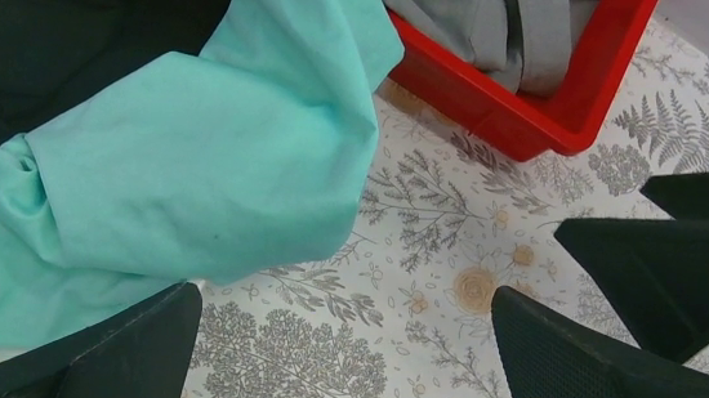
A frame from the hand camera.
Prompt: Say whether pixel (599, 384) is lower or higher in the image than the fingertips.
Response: lower

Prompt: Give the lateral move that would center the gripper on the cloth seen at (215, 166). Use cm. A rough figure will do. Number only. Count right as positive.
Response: -7

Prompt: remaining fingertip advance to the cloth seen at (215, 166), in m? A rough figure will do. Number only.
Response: 0.12

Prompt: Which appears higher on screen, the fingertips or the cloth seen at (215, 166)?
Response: the cloth seen at (215, 166)

